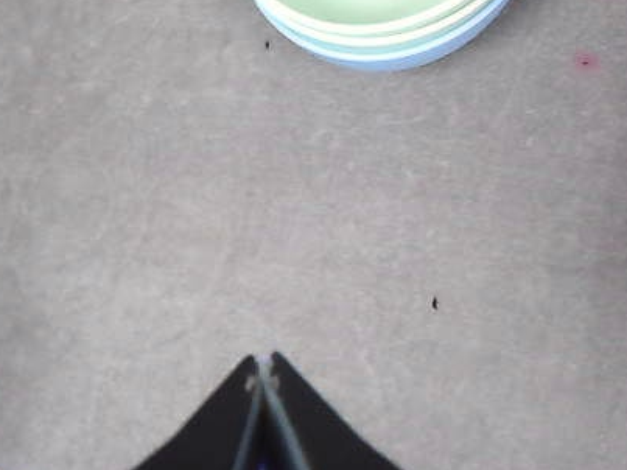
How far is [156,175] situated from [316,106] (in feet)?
0.314

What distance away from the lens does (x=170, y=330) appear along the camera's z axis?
14.35 inches

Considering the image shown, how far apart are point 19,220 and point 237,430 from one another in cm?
34.1

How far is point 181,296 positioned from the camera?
14.45 inches

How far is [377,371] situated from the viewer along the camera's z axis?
33.7cm

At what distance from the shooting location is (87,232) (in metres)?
0.386

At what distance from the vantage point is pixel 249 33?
387 mm

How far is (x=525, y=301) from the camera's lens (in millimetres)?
329

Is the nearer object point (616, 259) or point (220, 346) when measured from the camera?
point (616, 259)

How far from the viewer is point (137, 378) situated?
1.192 feet

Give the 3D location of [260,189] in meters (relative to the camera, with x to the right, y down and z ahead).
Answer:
(-0.028, -0.024, 0.368)

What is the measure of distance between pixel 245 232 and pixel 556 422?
0.172m

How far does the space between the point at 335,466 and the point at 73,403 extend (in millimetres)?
315

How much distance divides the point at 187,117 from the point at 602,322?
0.762 ft

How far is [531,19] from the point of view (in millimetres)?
352

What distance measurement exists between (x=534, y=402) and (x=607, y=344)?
0.040m

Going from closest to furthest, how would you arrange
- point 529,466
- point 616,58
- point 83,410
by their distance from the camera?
point 529,466, point 616,58, point 83,410

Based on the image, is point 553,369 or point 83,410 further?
point 83,410

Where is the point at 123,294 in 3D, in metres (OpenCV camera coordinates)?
(-0.103, 0.033, 0.374)

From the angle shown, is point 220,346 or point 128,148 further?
point 128,148

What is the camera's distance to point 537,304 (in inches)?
12.89

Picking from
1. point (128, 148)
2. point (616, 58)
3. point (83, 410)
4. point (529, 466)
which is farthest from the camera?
point (128, 148)

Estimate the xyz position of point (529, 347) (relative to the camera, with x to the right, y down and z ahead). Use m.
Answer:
(0.097, 0.051, 0.325)
